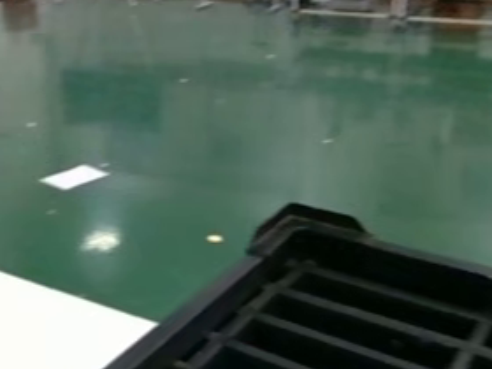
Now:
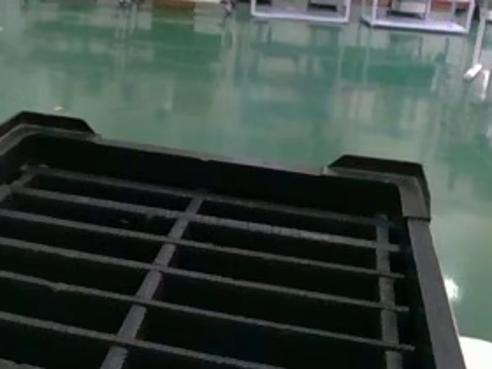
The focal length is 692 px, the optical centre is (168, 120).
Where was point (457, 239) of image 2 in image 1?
out of view
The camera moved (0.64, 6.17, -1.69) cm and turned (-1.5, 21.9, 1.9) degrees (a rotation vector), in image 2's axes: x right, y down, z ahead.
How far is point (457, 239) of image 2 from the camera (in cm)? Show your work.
Match in image 1: out of view, so can't triangulate
Depth ≈ 253.7 cm
